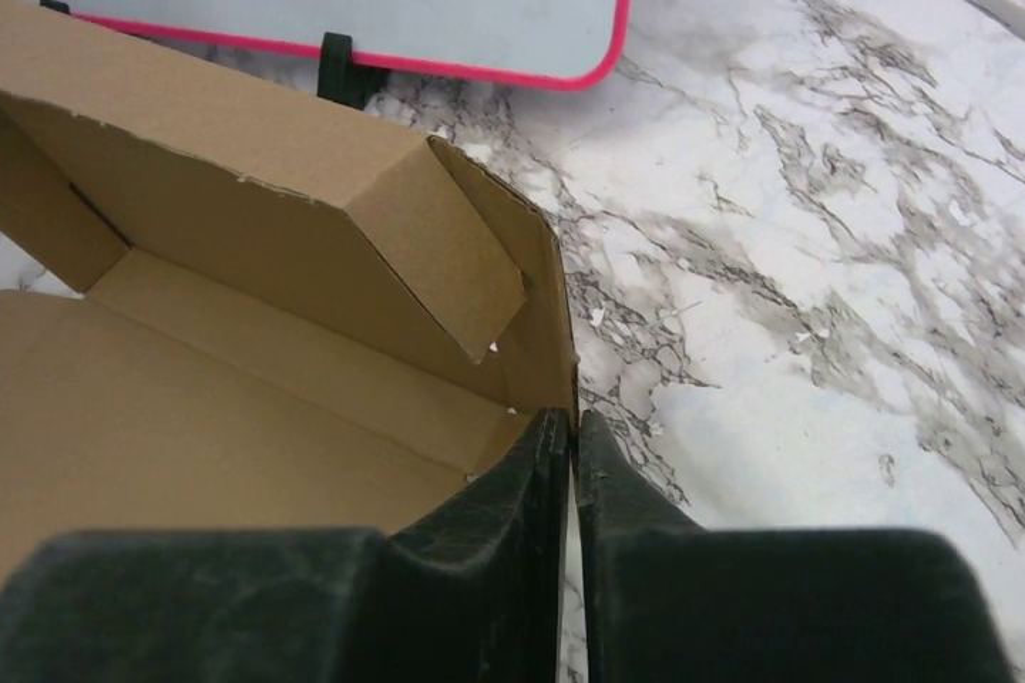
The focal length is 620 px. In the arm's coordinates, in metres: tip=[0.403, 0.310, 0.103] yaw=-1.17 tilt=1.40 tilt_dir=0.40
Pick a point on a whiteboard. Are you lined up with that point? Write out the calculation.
Whiteboard: at (544, 43)
Where the gripper would land, going straight down: (576, 517)
Offset right in the picture ~ -0.017 m
Offset up in the picture ~ 0.203 m
Picture right, in the arm's axes = (cos(yaw), sin(yaw)) = (cos(-1.17), sin(-1.17)) = (0.390, -0.921)
Picture up, in the arm's axes = (-sin(yaw), cos(yaw)) = (0.921, 0.390)
Move = offset right * picture right + offset up * picture up = -0.017 * (0.390, -0.921) + 0.203 * (0.921, 0.390) = (0.180, 0.095) m
New position = tip + move = (0.403, 0.310) + (0.180, 0.095) = (0.583, 0.405) m
Length of the move = sqrt(0.180**2 + 0.095**2) = 0.204 m
Lined up (within 0.02 m)? 0.204 >= 0.02, so no
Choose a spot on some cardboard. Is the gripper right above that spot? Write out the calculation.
Cardboard: at (266, 384)
Where the gripper would land, going straight down: (576, 517)
Offset right in the picture ~ -0.119 m
Offset up in the picture ~ 0.047 m
Picture right, in the arm's axes = (cos(yaw), sin(yaw)) = (cos(-1.17), sin(-1.17)) = (0.390, -0.921)
Picture up, in the arm's axes = (-sin(yaw), cos(yaw)) = (0.921, 0.390)
Move = offset right * picture right + offset up * picture up = -0.119 * (0.390, -0.921) + 0.047 * (0.921, 0.390) = (-0.003, 0.128) m
New position = tip + move = (0.403, 0.310) + (-0.003, 0.128) = (0.400, 0.438) m
Length of the move = sqrt((-0.003)**2 + 0.128**2) = 0.128 m
Lined up (within 0.02 m)? 0.128 >= 0.02, so no
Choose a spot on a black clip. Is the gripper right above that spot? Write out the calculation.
Black clip: at (350, 81)
Where the gripper would land, going straight down: (576, 517)
Offset right in the picture ~ -0.113 m
Offset up in the picture ~ 0.204 m
Picture right, in the arm's axes = (cos(yaw), sin(yaw)) = (cos(-1.17), sin(-1.17)) = (0.390, -0.921)
Picture up, in the arm's axes = (-sin(yaw), cos(yaw)) = (0.921, 0.390)
Move = offset right * picture right + offset up * picture up = -0.113 * (0.390, -0.921) + 0.204 * (0.921, 0.390) = (0.144, 0.184) m
New position = tip + move = (0.403, 0.310) + (0.144, 0.184) = (0.547, 0.494) m
Length of the move = sqrt(0.144**2 + 0.184**2) = 0.234 m
Lined up (within 0.02 m)? 0.234 >= 0.02, so no
